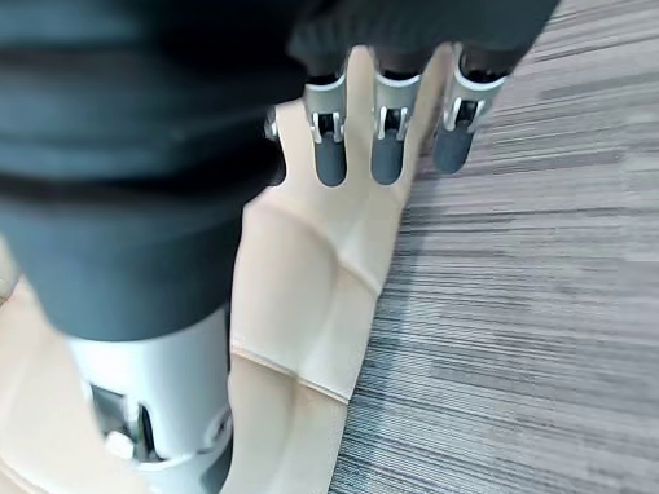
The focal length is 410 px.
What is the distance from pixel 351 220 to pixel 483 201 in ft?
0.972

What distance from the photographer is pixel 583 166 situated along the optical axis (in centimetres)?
74.4

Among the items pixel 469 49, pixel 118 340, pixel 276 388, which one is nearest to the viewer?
pixel 118 340

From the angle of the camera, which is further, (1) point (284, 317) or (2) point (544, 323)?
(2) point (544, 323)

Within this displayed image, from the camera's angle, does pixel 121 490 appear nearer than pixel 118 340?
No

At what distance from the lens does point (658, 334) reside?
1.871ft

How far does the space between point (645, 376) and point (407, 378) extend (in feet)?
1.033

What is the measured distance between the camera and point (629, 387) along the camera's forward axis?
552 mm

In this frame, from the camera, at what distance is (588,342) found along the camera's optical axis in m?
0.600

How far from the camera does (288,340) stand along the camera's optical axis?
506 millimetres

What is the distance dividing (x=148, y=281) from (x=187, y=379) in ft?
0.081

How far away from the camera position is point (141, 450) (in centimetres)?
7.8

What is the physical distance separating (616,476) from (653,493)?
0.122ft

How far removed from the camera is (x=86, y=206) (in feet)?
0.156

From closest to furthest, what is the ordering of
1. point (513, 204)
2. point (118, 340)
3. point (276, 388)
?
point (118, 340)
point (276, 388)
point (513, 204)

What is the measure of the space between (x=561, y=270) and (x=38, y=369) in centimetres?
75.8

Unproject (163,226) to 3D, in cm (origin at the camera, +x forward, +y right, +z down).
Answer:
(5.1, -2.1, -0.3)

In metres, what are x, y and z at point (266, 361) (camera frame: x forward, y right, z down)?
(0.471, -0.074, 0.134)

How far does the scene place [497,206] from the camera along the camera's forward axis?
2.546 feet

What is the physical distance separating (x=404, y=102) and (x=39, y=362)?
562mm

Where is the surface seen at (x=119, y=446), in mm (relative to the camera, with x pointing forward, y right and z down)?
(80, -42, 41)

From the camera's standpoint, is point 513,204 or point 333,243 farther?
point 513,204

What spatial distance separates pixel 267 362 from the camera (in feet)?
1.551
